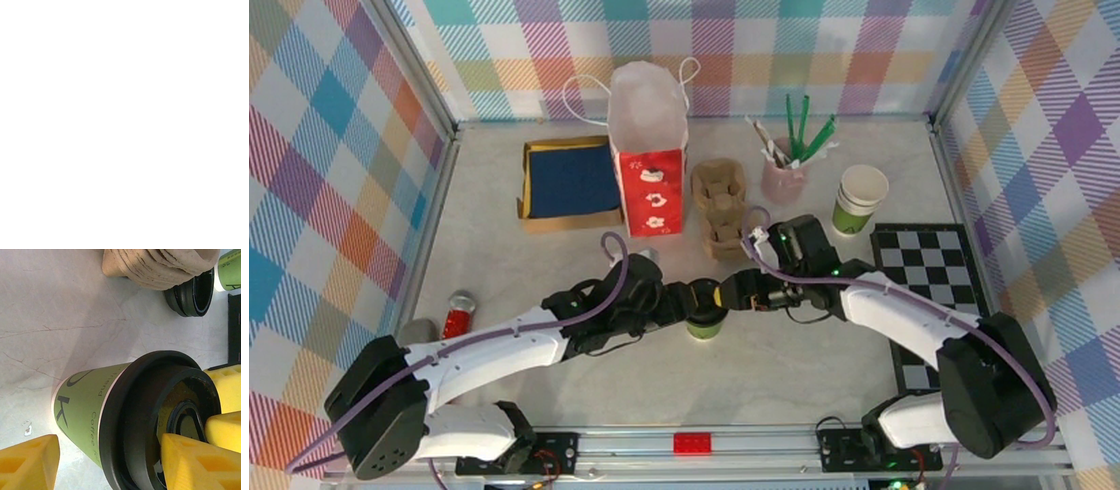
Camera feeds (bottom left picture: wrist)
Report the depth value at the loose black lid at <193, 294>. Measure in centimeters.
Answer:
Looks like 25.3 cm.
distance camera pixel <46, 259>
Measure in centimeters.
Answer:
Somewhere near 17.9 cm.
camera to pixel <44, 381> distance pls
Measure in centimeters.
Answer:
Roughly 17.6 cm.
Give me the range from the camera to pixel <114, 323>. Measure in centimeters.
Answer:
Roughly 23.0 cm from the viewpoint.
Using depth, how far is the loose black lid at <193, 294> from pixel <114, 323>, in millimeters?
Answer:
approx 109 mm
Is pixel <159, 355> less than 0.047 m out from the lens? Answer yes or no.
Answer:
No
